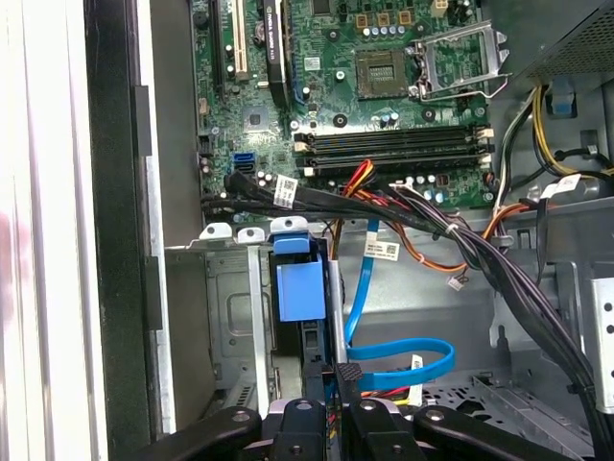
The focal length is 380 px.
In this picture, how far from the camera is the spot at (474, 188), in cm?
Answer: 31.7
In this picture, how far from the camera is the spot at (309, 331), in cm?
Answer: 18.0
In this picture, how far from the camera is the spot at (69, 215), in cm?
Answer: 33.8
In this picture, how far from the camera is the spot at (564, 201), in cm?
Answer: 23.1
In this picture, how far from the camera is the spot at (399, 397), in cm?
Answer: 19.0
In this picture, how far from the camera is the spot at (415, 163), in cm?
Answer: 29.7
